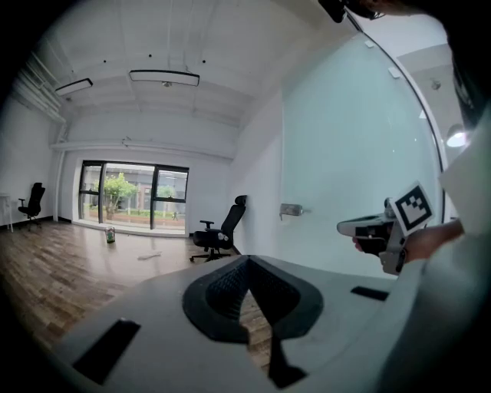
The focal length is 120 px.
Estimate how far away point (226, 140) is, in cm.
271.4
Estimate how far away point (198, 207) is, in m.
2.647
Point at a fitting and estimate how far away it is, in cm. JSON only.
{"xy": [291, 209], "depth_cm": 71.7}
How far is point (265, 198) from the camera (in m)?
1.323
